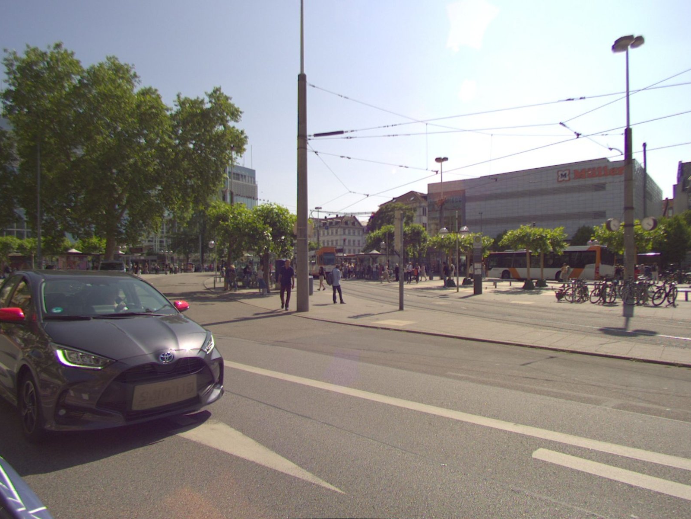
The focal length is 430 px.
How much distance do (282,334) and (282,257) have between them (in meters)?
16.3

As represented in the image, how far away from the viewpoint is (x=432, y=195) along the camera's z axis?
7291 centimetres

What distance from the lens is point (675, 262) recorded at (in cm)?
5006

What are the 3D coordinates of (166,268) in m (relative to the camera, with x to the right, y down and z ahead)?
(-27.48, 1.42, 65.98)

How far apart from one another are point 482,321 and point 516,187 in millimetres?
55954

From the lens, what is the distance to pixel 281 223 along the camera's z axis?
2336 cm

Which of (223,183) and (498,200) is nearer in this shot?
(223,183)

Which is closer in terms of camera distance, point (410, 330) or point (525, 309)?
point (410, 330)

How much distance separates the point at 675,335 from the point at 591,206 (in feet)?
182

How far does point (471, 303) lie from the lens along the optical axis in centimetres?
2221

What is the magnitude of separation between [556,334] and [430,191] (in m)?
63.7

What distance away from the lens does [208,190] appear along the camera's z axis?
37.4 m

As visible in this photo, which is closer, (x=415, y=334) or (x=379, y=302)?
(x=415, y=334)

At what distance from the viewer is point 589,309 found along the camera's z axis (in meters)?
18.9

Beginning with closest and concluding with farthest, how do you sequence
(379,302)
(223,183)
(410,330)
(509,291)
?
(410,330), (379,302), (509,291), (223,183)

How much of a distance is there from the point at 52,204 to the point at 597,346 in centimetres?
3354

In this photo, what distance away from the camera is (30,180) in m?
37.4

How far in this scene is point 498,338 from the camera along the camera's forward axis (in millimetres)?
10524

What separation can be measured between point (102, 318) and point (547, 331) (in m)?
11.5

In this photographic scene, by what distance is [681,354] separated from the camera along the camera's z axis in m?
8.91

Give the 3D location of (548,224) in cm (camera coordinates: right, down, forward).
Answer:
(2947, -497, 6275)

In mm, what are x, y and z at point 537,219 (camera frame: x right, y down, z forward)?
(28378, -5637, 63625)

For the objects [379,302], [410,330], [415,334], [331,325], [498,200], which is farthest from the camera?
[498,200]
